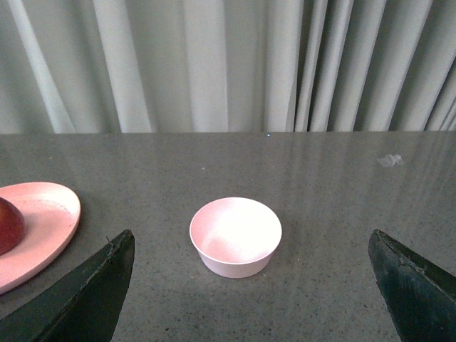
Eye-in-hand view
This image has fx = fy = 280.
Operator: If I slice the image with a vertical cut through the gripper, which piece, left or right, would contain the apple at pixel column 11, row 217?
Robot: Left.
Operator: If you had to nudge the apple at pixel column 11, row 217 out of the gripper's reach, which direction, left or right, in the camera frame would you nudge it?
Robot: Left.
